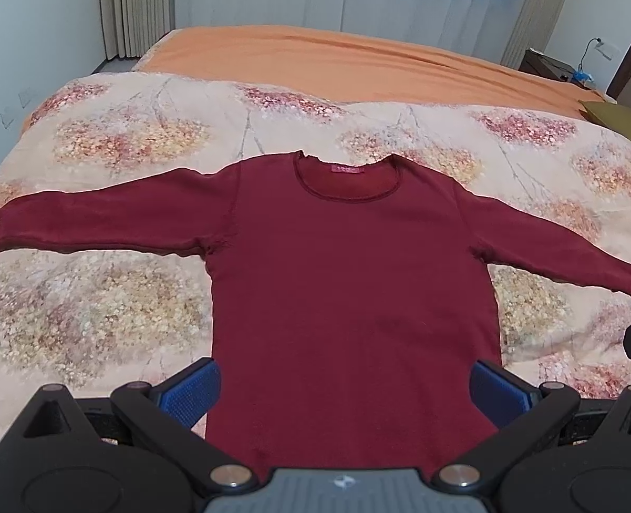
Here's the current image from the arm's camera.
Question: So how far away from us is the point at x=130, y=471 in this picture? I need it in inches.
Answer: Its depth is about 2.2 in.

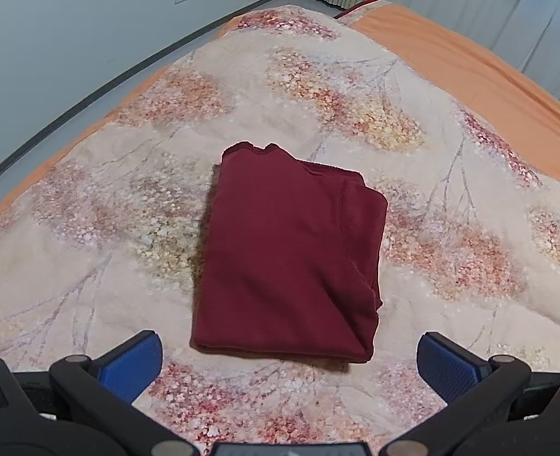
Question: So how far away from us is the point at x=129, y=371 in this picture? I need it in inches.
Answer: Its depth is about 4.4 in.

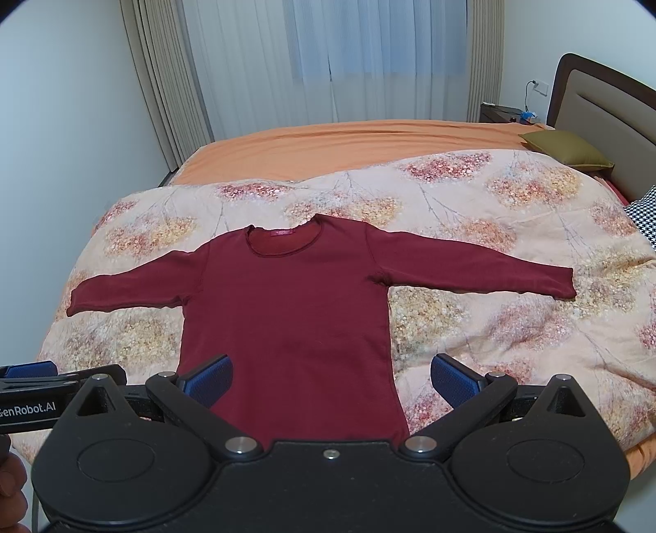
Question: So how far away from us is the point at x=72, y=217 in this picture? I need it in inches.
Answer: Its depth is about 51.7 in.

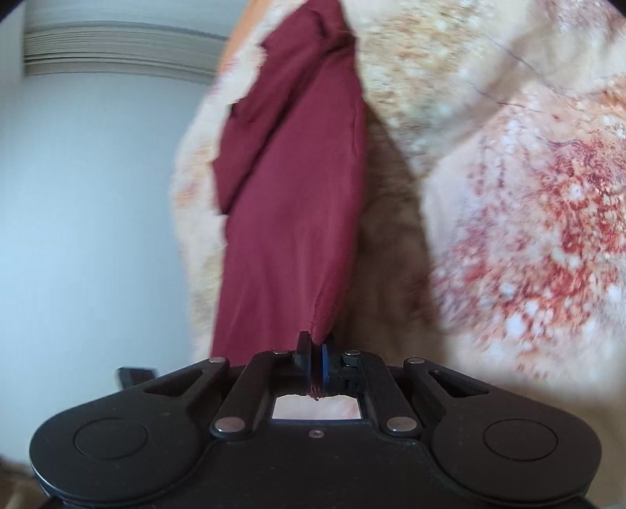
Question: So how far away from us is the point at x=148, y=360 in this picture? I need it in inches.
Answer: Its depth is about 54.3 in.

